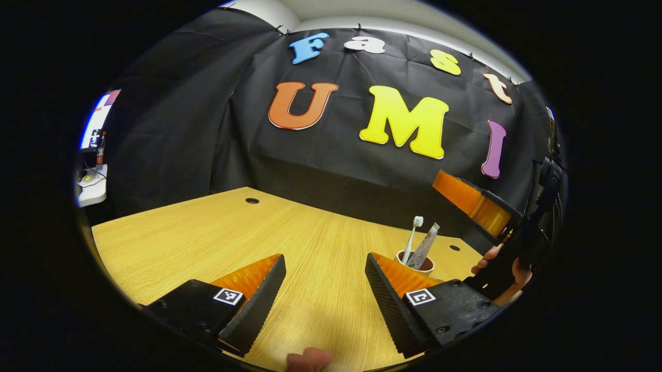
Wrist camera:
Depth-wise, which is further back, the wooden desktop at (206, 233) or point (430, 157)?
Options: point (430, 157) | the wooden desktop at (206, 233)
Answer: point (430, 157)
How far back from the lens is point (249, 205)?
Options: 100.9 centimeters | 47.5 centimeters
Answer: 47.5 centimeters
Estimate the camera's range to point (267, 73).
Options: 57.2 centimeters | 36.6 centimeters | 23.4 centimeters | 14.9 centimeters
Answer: 57.2 centimeters
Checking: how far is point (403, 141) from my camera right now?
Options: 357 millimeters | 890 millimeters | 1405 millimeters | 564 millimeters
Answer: 564 millimeters
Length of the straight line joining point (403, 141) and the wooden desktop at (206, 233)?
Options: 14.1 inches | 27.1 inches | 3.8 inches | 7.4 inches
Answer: 27.1 inches
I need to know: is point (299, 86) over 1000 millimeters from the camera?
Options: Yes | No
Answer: No
